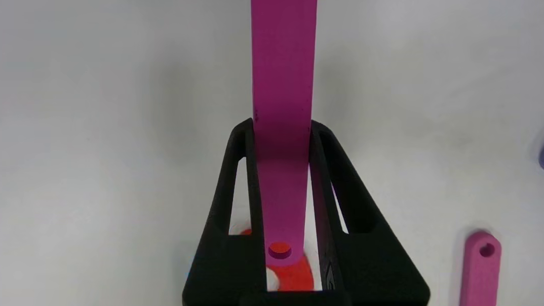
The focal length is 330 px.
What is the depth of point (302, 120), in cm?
11.5
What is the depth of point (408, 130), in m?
0.185
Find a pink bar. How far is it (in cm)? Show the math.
Location: (284, 66)
Edge pixels: (253, 127), (310, 127)
Apparent size = 310 - 253 = 57 px
Actual size ≈ 2.0 cm
Distance from the camera = focal length × actual size / apparent size = 330 × 2.0 / 57 = 11.6 cm
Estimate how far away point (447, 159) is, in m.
0.188
